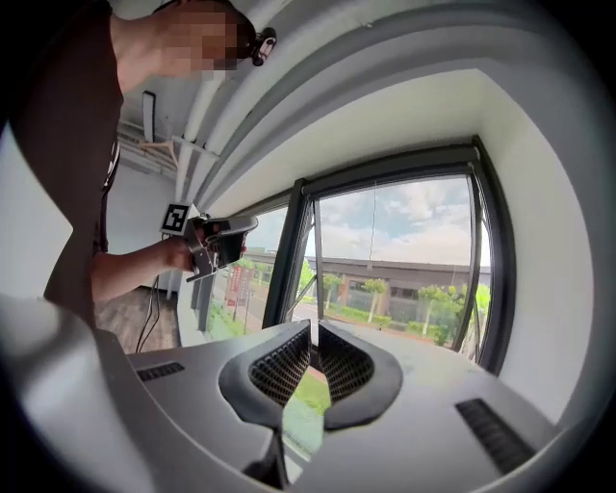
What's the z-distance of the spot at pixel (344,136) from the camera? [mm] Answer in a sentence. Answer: Along the camera's viewing axis, the spot at pixel (344,136) is 490 mm out.
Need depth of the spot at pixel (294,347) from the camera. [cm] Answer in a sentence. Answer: The spot at pixel (294,347) has a depth from the camera of 8.1 cm.
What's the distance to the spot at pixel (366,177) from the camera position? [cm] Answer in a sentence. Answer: The z-distance from the camera to the spot at pixel (366,177) is 59.7 cm.
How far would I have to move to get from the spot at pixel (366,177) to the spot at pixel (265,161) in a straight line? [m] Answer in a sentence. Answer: Between the spot at pixel (366,177) and the spot at pixel (265,161), the distance is 0.549 m.
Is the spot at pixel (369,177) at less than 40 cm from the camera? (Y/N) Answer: N.
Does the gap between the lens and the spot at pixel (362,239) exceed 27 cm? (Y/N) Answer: Y.
